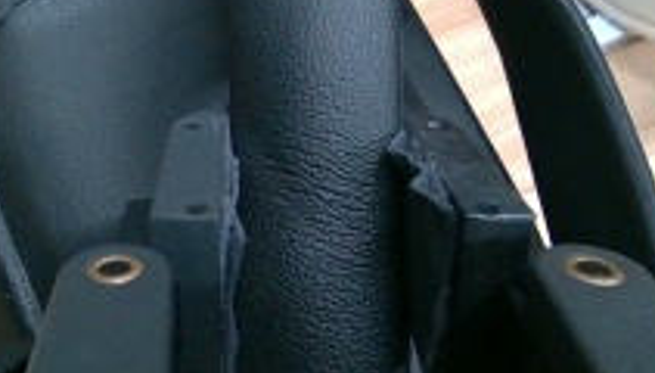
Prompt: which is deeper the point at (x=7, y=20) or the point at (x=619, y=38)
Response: The point at (x=619, y=38)

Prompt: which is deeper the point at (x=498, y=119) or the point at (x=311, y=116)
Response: The point at (x=498, y=119)

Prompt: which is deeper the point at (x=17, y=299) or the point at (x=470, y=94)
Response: The point at (x=470, y=94)

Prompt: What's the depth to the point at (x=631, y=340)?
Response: 6.8 cm

